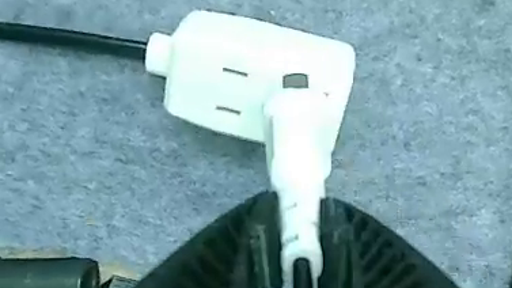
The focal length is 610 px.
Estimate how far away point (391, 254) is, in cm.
11.0
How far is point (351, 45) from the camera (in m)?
0.180
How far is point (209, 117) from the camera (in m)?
0.172
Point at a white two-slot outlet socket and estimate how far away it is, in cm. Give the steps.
Position in the image: (224, 63)
Opposite edges: (232, 134), (260, 22)
Size in pixels = √((260 - 232)² + (134 - 22)²) = 115 px
True size ≈ 3.3 cm
Depth = focal length × true size / size in pixels = 610 × 3.3 / 115 = 17.5 cm
